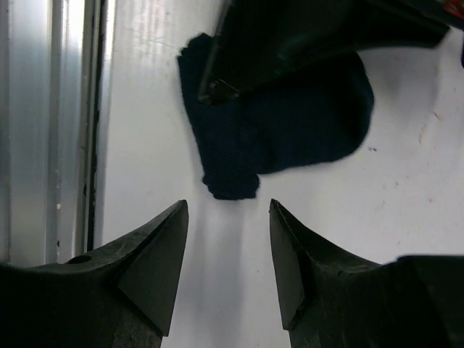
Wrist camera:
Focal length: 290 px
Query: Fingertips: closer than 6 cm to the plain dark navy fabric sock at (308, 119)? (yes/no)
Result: no
